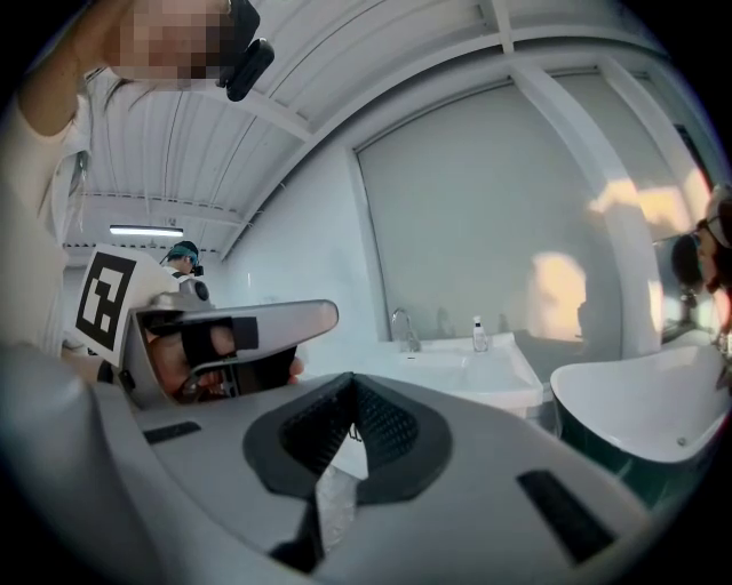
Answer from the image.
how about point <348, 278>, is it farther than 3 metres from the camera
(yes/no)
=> No.
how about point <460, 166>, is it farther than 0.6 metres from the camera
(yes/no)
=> Yes.
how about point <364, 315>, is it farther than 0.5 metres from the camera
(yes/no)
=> Yes.
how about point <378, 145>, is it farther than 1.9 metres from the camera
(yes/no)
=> No.
